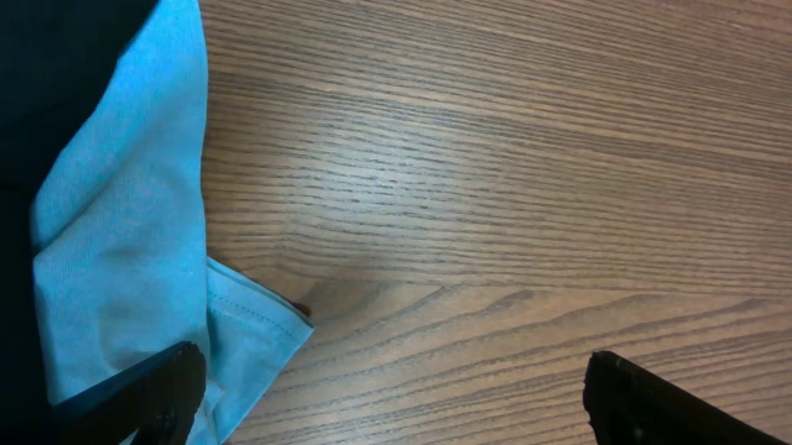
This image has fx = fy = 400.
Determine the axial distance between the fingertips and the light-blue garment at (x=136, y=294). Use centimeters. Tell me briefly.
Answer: The gripper's remaining advance to be level with the light-blue garment at (x=136, y=294) is 6 centimeters.
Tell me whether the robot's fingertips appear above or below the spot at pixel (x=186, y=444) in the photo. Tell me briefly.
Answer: In the photo, the robot's fingertips are above the spot at pixel (x=186, y=444).
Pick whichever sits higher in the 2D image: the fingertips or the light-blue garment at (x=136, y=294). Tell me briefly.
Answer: In the 2D image, the light-blue garment at (x=136, y=294) appears higher than the fingertips.
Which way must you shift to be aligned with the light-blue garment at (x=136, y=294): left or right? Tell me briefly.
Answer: To grasp the light-blue garment at (x=136, y=294), the jaws have to slide left.
